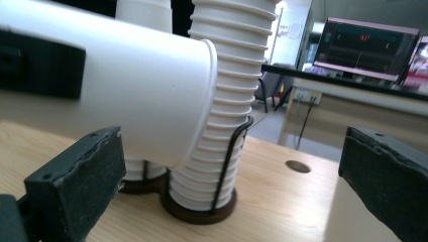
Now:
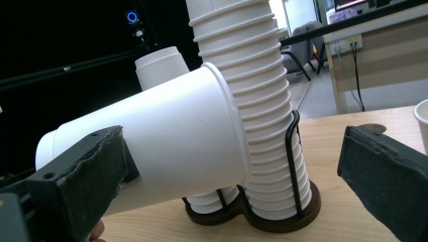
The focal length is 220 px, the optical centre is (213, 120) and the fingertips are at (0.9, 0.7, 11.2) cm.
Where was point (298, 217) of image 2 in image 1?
[209, 213]
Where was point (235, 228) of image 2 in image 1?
[145, 203]
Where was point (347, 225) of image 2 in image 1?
[248, 235]
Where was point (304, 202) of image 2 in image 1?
[221, 202]
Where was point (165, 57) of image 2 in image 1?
[154, 4]
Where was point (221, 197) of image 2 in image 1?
[145, 168]
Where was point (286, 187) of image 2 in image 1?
[212, 181]
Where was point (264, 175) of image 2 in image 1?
[198, 162]
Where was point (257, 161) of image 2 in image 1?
[200, 146]
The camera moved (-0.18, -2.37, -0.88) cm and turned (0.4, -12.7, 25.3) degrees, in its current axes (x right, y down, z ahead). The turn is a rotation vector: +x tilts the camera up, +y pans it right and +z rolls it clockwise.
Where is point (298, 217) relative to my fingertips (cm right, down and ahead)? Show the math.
In image 1: (209, 213)
Lens distortion: small
Without the rotation = (209, 213) rotated by (-0.4, 12.7, -25.3) degrees = (300, 200)
Parallax in y = 200 - 217 = -17 px
Pixels from centre = 200 - 120 = 80 px
Depth = (focal length * move down - pixels from centre * move ahead) / parallax = (220 * (-2.37) - 80 * (-0.88)) / (-17) = (-521.4 - (-70.4)) / (-17) = -451 / (-17) = 26.5 cm
Right of the camera = (x - centre x) * depth / focal length = (298 - 213) * 26.5 / 220 = 10.2 cm
Down from the camera = (y - centre y) * depth / focal length = (217 - 120) * 26.5 / 220 = 11.7 cm
Offset = (right, down, depth) - fingertips = (10.2, 11.7, 26.5) - (0.9, 0.7, 11.2) = (9.3, 11.0, 15.3) cm
Between the fingers? no
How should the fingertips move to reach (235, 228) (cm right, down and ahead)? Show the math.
In image 1: (145, 203)
Lens distortion: small
Without the rotation = (145, 203) rotated by (-0.4, 12.7, -25.3) degrees = (235, 213)
Parallax in y = 213 - 228 = -15 px
Pixels from centre = 213 - 120 = 93 px
Depth = (focal length * move down - pixels from centre * move ahead) / parallax = (220 * (-2.37) - 93 * (-0.88)) / (-15) = (-521.4 - (-81.84)) / (-15) = -439.56 / (-15) = 29.3 cm
Right of the camera = (x - centre x) * depth / focal length = (235 - 213) * 29.3 / 220 = 2.9 cm
Down from the camera = (y - centre y) * depth / focal length = (228 - 120) * 29.3 / 220 = 14.4 cm
Offset = (right, down, depth) - fingertips = (2.9, 14.4, 29.3) - (0.9, 0.7, 11.2) = (2.0, 13.7, 18.1) cm
Between the fingers? no
